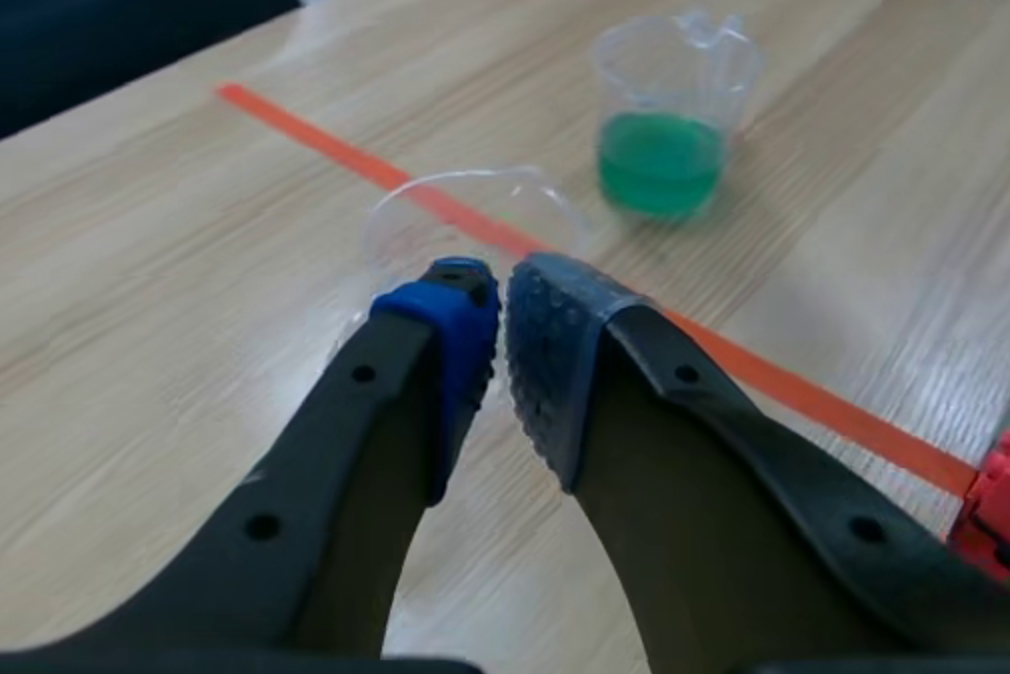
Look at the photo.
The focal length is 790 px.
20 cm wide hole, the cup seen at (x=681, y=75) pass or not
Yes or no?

yes

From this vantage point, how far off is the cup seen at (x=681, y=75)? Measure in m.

0.482 m

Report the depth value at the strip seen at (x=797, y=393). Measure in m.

0.364 m

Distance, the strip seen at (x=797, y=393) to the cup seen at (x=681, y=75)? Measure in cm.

21.2 cm

